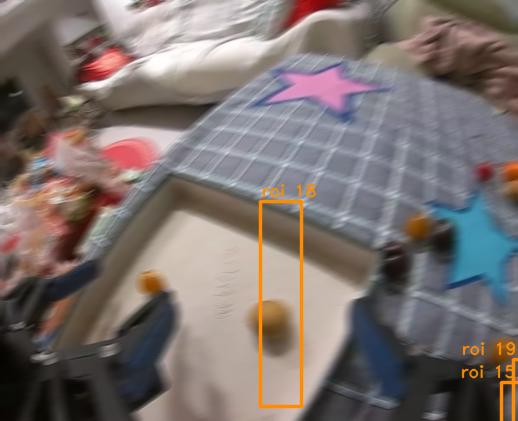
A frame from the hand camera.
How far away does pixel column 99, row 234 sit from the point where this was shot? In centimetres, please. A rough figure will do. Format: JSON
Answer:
{"estimate_cm": 24}
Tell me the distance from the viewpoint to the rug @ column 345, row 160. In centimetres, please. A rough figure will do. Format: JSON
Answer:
{"estimate_cm": 23}
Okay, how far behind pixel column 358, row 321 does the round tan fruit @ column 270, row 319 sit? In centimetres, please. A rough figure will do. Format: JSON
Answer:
{"estimate_cm": 4}
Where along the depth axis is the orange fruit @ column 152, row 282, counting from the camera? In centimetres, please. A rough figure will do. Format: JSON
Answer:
{"estimate_cm": 17}
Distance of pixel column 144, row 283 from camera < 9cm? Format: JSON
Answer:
{"estimate": false}
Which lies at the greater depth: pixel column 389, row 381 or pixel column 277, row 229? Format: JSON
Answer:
{"estimate": "pixel column 277, row 229"}
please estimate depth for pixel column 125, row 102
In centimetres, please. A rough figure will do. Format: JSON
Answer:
{"estimate_cm": 168}
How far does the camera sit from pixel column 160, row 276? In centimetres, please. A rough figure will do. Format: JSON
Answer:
{"estimate_cm": 18}
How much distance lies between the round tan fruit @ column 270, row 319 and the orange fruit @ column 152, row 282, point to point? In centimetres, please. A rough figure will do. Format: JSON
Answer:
{"estimate_cm": 10}
